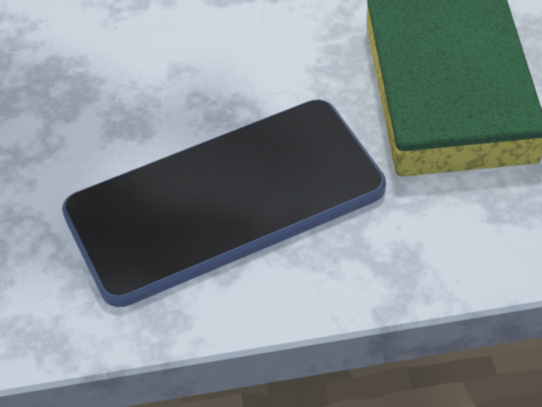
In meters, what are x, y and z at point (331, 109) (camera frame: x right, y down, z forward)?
(0.031, -0.047, 0.585)

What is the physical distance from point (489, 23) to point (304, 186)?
5.27 inches

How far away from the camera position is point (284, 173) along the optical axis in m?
0.561

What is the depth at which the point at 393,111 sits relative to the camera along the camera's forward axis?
1.833 ft

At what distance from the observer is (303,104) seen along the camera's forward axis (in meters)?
0.589

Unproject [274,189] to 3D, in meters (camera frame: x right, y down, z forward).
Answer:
(0.002, -0.007, 0.554)

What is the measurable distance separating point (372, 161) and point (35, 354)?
0.183 meters

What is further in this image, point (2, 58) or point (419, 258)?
point (2, 58)

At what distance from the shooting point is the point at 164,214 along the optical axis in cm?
54.8

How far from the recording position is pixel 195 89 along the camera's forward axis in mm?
611

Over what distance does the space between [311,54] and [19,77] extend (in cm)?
15.8

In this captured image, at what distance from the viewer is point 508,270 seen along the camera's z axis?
52.8cm

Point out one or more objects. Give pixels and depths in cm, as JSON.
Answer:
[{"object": "phone", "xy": [220, 201], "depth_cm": 55.2}]

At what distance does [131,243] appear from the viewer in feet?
1.767

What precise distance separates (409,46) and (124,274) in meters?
0.186

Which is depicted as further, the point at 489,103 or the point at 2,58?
the point at 2,58

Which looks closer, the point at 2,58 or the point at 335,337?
the point at 335,337

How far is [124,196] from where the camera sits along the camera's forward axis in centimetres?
55.7
